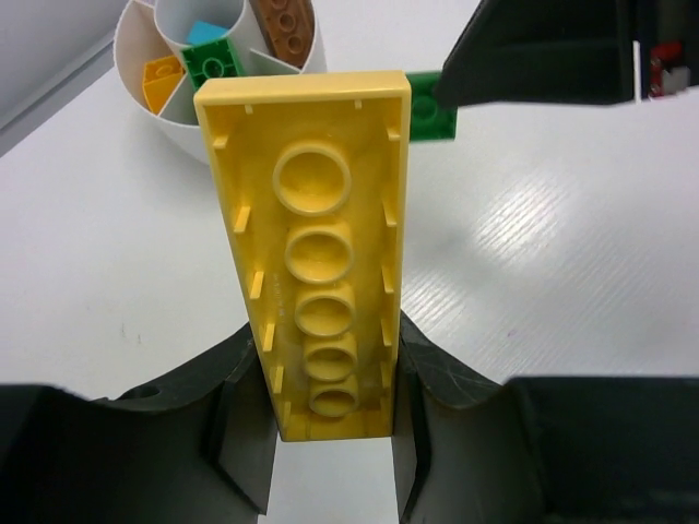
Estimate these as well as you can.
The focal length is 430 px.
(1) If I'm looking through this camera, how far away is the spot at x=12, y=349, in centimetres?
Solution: 35.8 centimetres.
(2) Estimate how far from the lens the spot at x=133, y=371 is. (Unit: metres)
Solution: 0.346 metres.
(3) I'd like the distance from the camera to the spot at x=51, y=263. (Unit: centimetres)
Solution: 37.2 centimetres.
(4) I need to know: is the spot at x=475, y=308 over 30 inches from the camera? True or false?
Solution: False.
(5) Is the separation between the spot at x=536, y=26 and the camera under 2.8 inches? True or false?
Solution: False.
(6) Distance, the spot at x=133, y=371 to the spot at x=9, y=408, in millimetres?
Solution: 355 millimetres.
